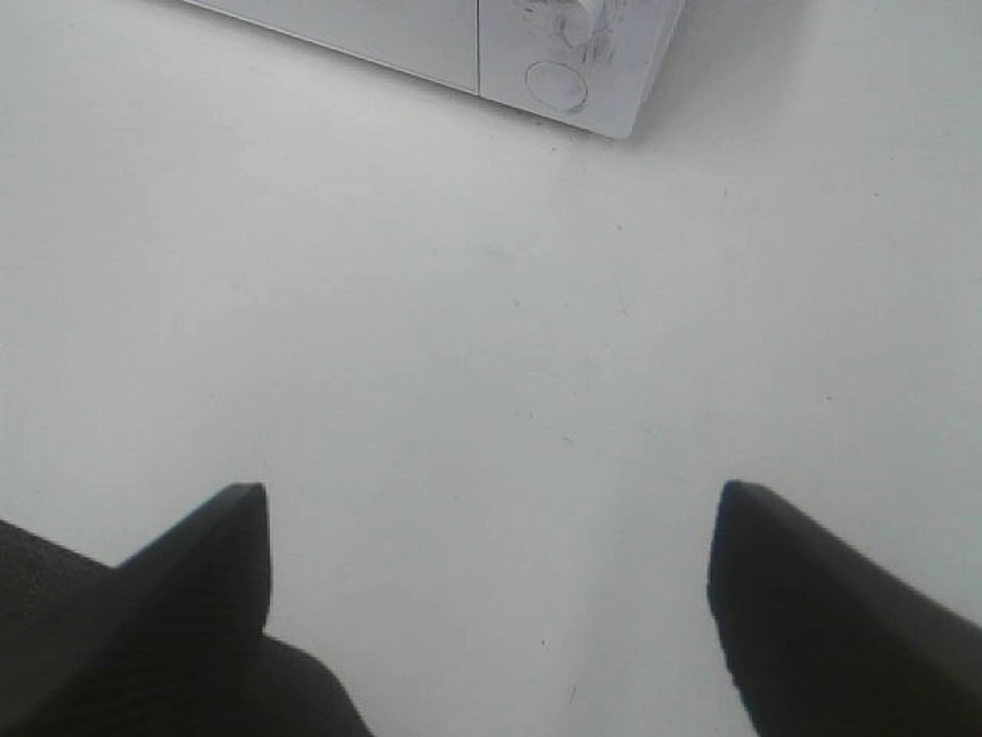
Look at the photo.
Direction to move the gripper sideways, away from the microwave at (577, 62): left.
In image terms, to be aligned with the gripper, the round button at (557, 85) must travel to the left.
